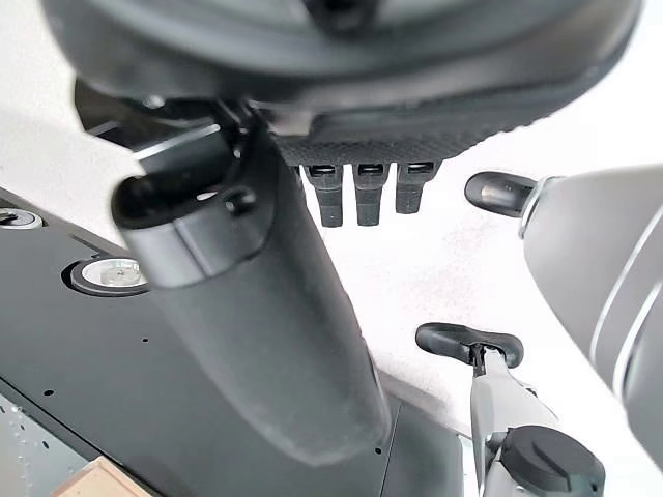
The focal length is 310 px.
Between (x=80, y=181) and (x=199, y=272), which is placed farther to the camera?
(x=80, y=181)

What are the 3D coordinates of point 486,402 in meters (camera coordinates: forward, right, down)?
(0.401, 0.199, 0.189)

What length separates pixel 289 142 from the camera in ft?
0.240

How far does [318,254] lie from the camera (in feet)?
0.252

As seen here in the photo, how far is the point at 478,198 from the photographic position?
518 mm

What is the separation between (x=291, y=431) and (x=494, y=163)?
53.5cm

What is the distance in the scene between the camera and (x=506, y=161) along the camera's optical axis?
49.6cm

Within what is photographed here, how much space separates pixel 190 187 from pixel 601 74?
0.075 metres

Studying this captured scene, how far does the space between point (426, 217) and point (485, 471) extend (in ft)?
1.217

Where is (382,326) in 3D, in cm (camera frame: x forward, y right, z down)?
(62.1, 10.4, 14.2)

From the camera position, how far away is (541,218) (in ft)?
0.730

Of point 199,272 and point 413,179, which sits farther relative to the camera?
point 413,179

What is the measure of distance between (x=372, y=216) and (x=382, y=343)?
487 millimetres

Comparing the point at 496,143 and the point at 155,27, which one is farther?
the point at 496,143

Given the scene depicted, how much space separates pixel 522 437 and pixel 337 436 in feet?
1.090

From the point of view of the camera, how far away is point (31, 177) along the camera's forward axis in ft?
2.752

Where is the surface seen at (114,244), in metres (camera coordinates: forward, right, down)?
(0.787, -0.542, -0.025)

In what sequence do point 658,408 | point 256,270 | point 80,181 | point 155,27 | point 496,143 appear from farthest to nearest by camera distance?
1. point 80,181
2. point 496,143
3. point 658,408
4. point 256,270
5. point 155,27

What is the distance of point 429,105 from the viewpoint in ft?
0.181

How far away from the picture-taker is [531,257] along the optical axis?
0.714 ft

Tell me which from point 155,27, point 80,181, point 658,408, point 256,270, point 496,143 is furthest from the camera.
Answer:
point 80,181

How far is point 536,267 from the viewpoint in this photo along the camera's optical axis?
0.691 ft
